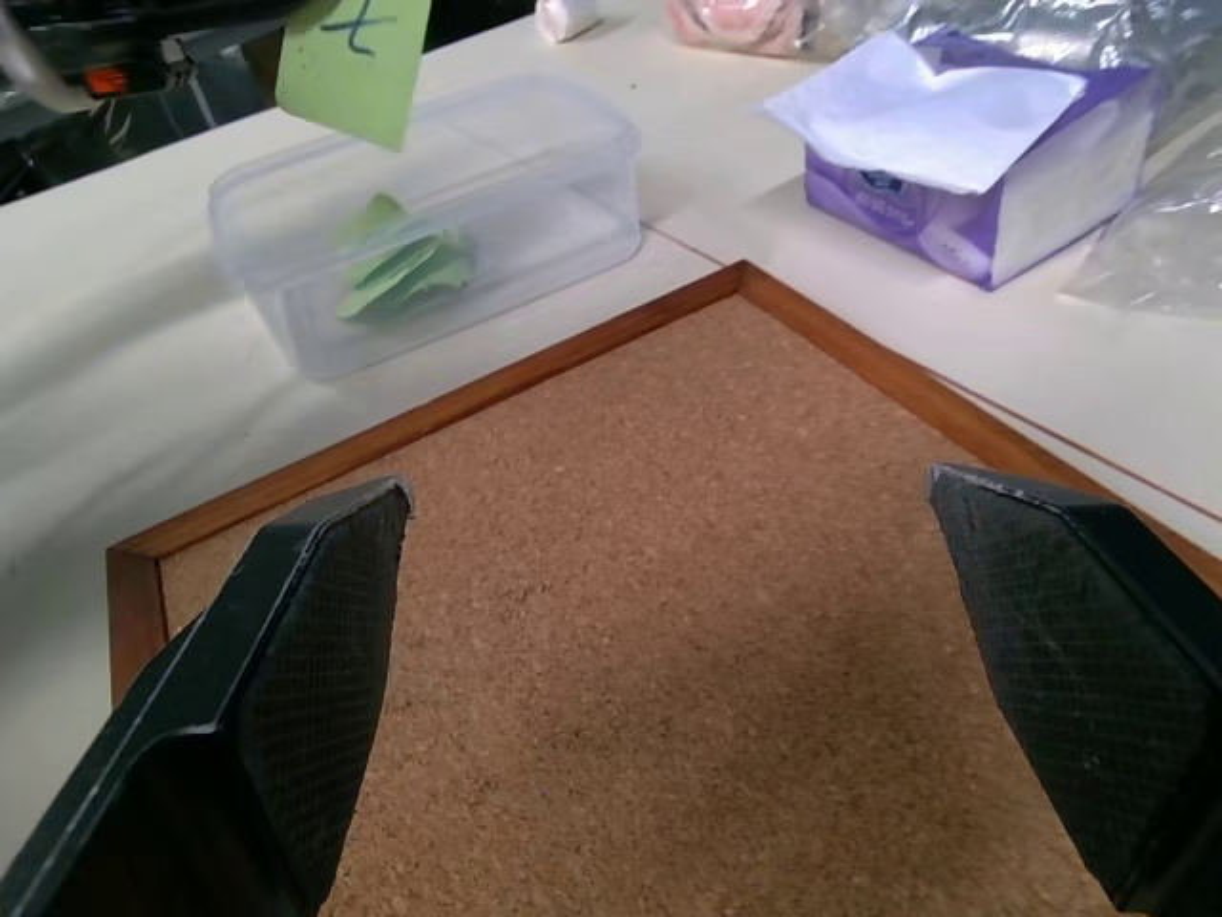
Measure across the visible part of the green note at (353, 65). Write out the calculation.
Physical size ≈ 4.7 cm
Edges: (281, 52), (415, 76)
Apparent size = √((415 - 281)² + (76 - 52)²) = 136 px
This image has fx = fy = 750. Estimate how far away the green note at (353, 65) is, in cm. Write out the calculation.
Distance = focal length × physical size / apparent size = 750 × 4.7 / 136 = 25.9 cm
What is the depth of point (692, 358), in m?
0.317
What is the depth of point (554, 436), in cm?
29.4
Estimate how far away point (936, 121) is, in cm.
30.7
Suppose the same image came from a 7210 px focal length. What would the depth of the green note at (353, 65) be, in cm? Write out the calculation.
Distance = focal length × physical size / apparent size = 7210 × 4.7 / 136 = 249.2 cm
